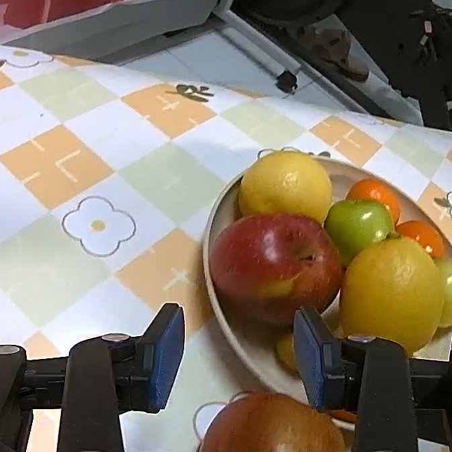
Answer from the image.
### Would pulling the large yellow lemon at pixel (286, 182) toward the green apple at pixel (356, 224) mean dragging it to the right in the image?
yes

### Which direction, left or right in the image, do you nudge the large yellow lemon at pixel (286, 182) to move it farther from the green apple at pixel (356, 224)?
left

